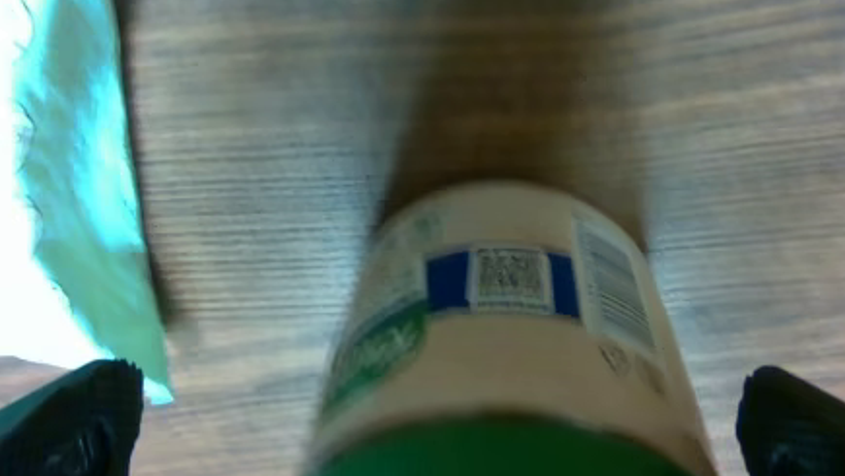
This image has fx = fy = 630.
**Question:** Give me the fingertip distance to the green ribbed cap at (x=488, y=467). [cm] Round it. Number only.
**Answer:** 2

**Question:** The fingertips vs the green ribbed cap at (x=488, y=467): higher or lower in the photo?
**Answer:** higher

